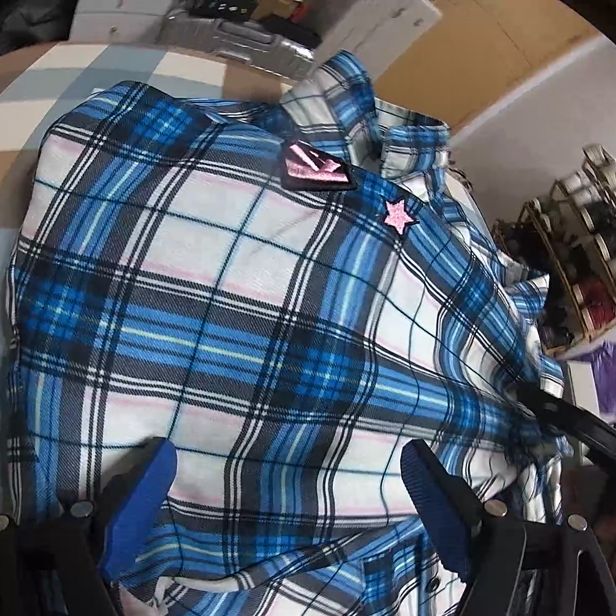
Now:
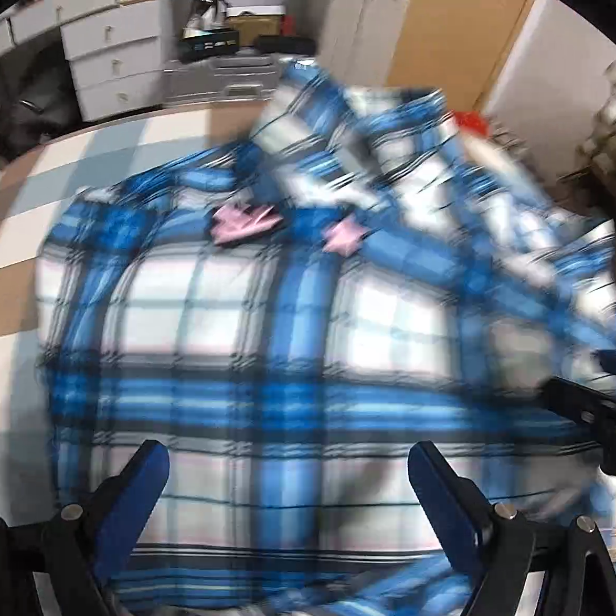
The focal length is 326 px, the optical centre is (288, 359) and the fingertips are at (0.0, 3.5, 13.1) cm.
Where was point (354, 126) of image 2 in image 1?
[368, 128]
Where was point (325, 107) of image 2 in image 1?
[355, 104]
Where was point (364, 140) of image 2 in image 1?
[372, 144]
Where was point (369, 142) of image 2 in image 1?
[380, 148]
